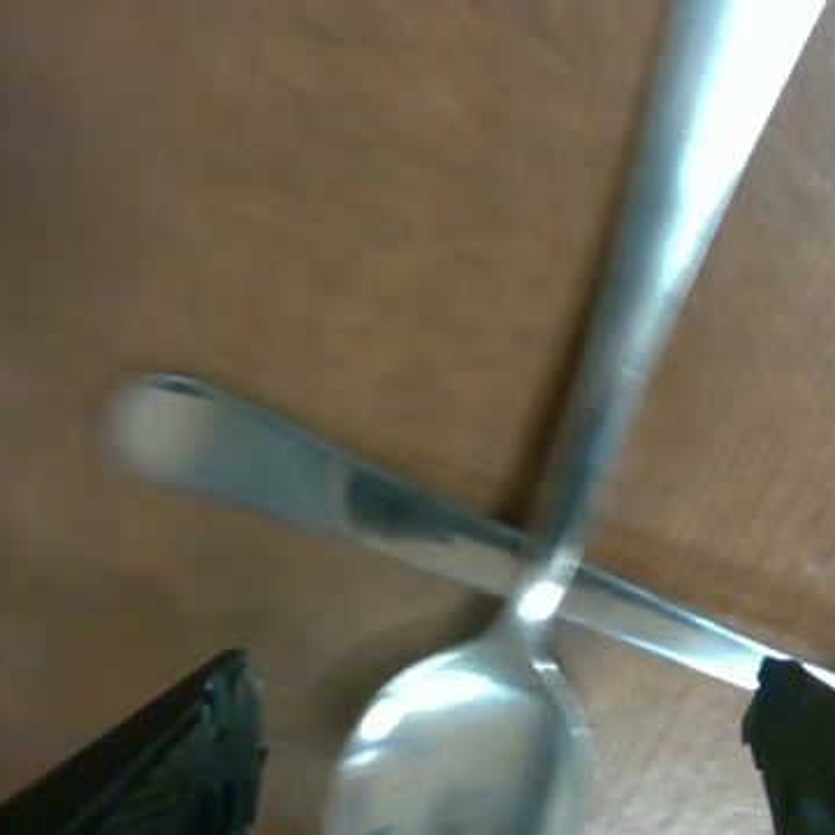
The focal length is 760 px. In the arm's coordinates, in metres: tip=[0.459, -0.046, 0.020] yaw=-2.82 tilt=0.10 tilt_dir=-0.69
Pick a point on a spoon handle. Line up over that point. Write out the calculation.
Spoon handle: at (734, 38)
Spot straight below the gripper: (512, 575)
Offset right in the image ≈ 0.027 m
Offset up in the image ≈ 0.077 m
Image right, in the arm's axes = (cos(yaw), sin(yaw)) = (cos(-2.82), sin(-2.82)) = (-0.949, -0.316)
Image up, in the arm's axes = (-sin(yaw), cos(yaw)) = (0.316, -0.949)
Move = offset right × image right + offset up × image up = 0.027 × (-0.949, -0.316) + 0.077 × (0.316, -0.949) = (-0.001, -0.082) m
New position = tip + move = (0.459, -0.046) + (-0.001, -0.082) = (0.458, -0.128) m
Length of the move = √((-0.001)² + (-0.082)²) = 0.082 m
Already lined up (within 0.02 m)? 0.082 ≥ 0.02, so no
